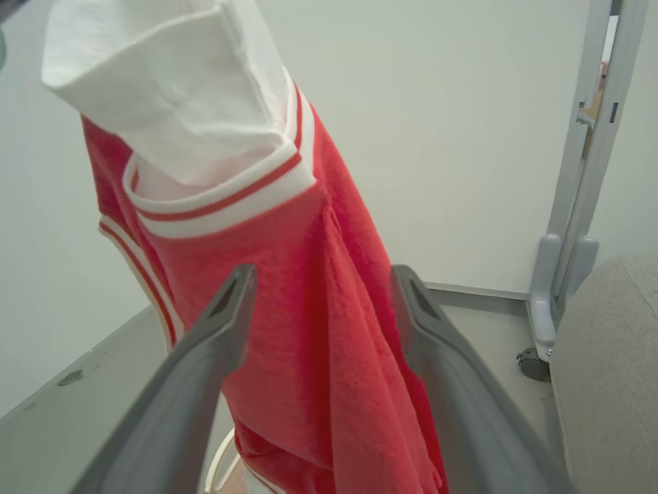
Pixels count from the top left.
the point at (x=447, y=199) range from camera - 788 millimetres
the point at (x=257, y=418) depth - 172 millimetres
the point at (x=345, y=132) camera range - 797 millimetres
measured depth of the point at (x=69, y=296) - 694 millimetres
